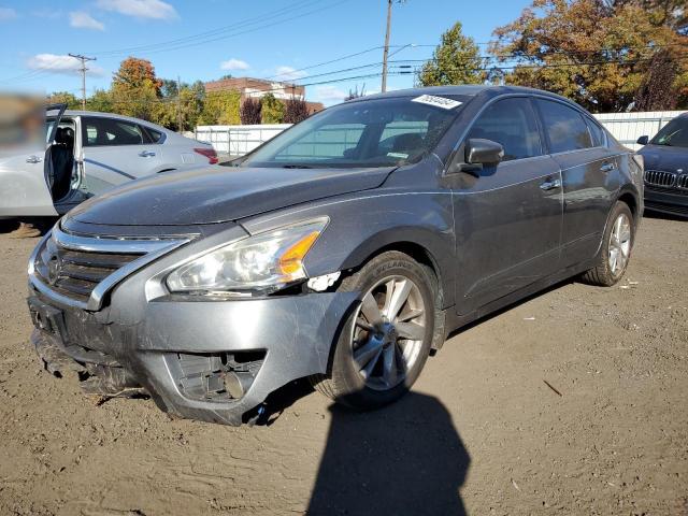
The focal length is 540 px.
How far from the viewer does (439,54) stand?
33.9 m

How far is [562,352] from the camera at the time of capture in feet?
12.0

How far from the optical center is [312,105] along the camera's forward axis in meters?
69.2

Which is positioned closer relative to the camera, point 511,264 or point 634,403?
point 634,403

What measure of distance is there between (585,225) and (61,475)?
3837 mm

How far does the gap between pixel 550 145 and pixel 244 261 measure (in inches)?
110

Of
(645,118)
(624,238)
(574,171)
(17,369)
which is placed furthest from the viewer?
(645,118)

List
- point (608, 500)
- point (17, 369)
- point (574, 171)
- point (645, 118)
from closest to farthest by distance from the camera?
point (608, 500) < point (17, 369) < point (574, 171) < point (645, 118)

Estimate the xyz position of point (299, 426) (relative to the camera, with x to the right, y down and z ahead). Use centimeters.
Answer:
(-22, 84, 272)

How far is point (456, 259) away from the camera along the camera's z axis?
10.0 feet

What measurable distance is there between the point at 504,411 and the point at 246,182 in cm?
182

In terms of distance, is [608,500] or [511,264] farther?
[511,264]

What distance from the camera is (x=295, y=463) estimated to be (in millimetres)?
2428

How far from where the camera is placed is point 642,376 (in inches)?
129

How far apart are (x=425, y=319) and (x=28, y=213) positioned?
5.51 meters

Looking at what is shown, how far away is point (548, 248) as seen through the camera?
385cm

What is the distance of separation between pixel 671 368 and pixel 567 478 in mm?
1578

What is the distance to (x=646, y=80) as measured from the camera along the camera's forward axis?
31.5 metres

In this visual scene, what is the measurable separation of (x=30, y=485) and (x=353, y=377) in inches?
56.6

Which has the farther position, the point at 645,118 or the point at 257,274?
the point at 645,118

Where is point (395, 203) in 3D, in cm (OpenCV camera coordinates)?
(26, -27, 274)

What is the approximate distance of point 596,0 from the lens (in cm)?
3516

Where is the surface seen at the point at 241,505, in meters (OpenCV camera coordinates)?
(-0.41, 0.98, 2.15)
